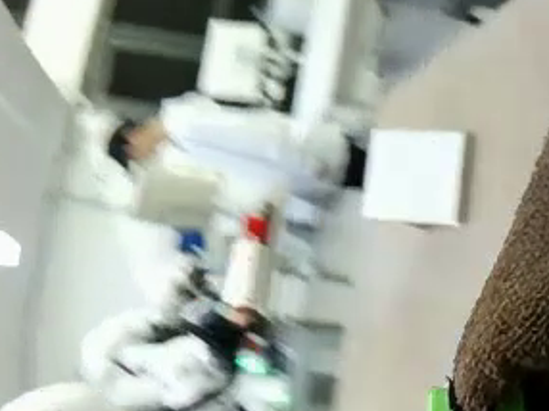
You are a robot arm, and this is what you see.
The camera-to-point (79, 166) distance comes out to 6.04 meters.
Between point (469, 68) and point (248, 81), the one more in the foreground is point (469, 68).
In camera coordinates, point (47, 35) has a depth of 5.82 meters.
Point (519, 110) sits 0.65 meters from the camera.
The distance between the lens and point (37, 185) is 5.64 meters.
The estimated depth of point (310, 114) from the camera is 2.06 meters.
